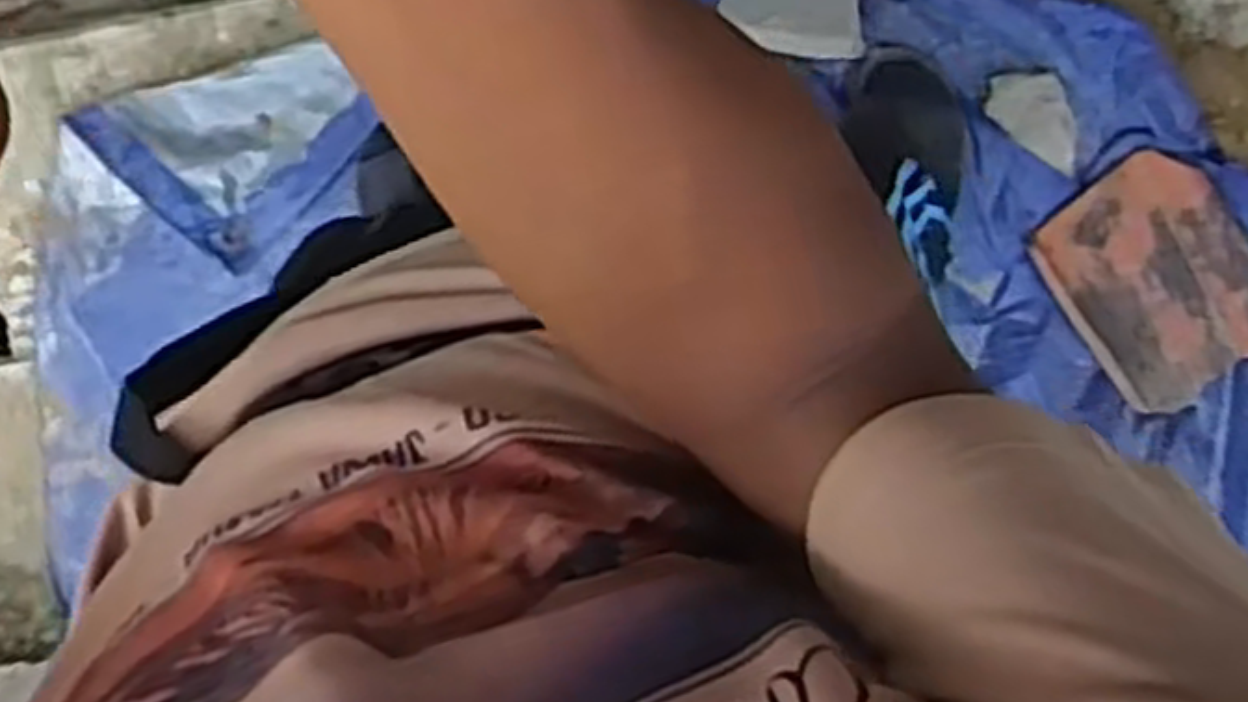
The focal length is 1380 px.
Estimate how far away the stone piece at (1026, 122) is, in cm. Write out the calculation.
Endpoints: (988, 84), (1076, 168)
True span ≈ 12.1 cm
Apparent span = √((1076 − 988)² + (168 − 84)²) = 122 px
Depth = focal length × true span ÷ apparent span = 1380 × 12.1 ÷ 122 = 136.9 cm
